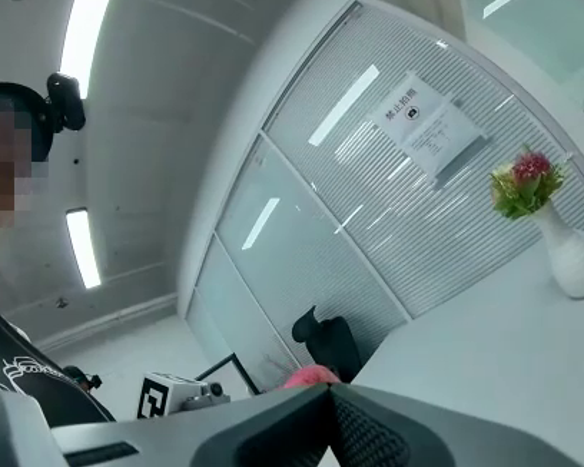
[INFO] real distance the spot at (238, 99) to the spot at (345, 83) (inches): 43
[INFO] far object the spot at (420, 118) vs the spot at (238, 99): spot at (238, 99)
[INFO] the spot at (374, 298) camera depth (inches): 46
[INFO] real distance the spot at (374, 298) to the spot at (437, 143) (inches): 35
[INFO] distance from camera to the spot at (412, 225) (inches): 39
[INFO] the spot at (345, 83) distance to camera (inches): 47
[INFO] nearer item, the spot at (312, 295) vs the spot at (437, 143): spot at (437, 143)
